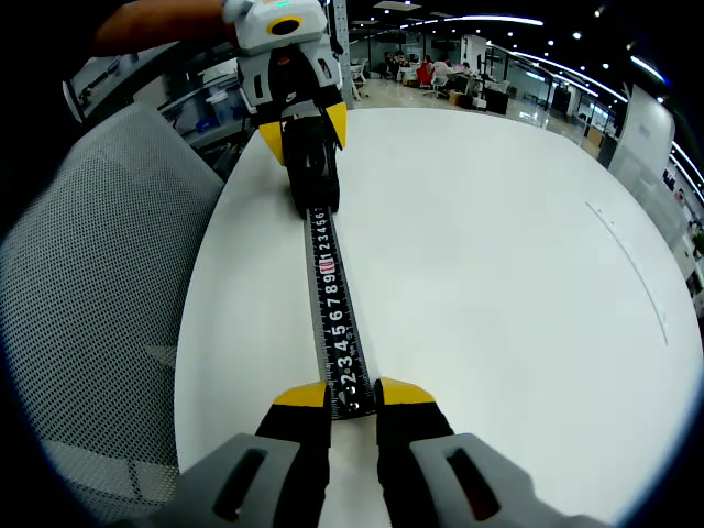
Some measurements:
Measured point to point, the case seen at x=310, y=165 and point x=340, y=288 are 11.0 centimeters apart.
Measured point to point, point x=393, y=303 and point x=336, y=418 are 8.6 centimeters apart.
Measured point to point, point x=534, y=189 and point x=207, y=315 are 41.9 centimeters apart.
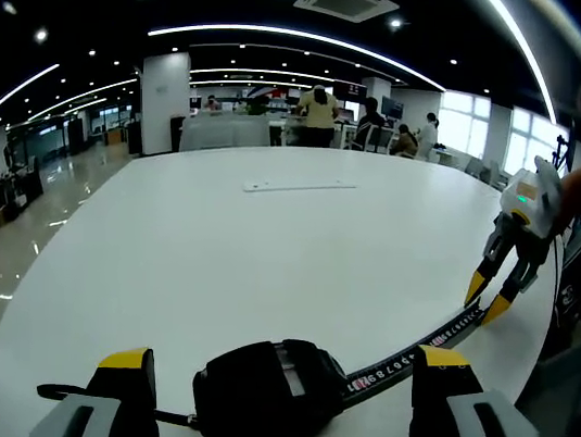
Measured point to point, the tape measure seen at x=269, y=401 and point x=162, y=90 are 558.6 centimeters apart.
Measured point to point, point x=326, y=429 and point x=210, y=129 are 122.6 centimeters apart.
Measured point to point, point x=400, y=167 and point x=339, y=182 are 41.1 centimeters apart.
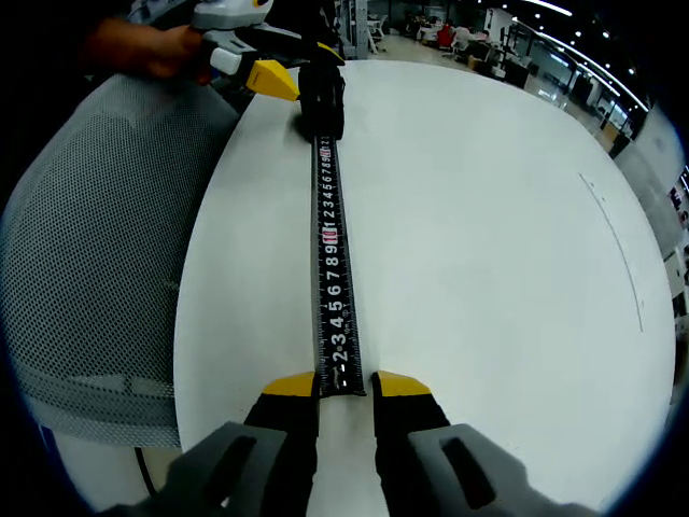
Measured point to point, the blade seen at x=328, y=270 and point x=511, y=295 are 14.1 centimeters apart.
Measured point to point, point x=202, y=296 and point x=436, y=106 are 38.9 centimeters apart.
Measured point to point, point x=369, y=374 and point x=431, y=126 are 28.4 centimeters apart.
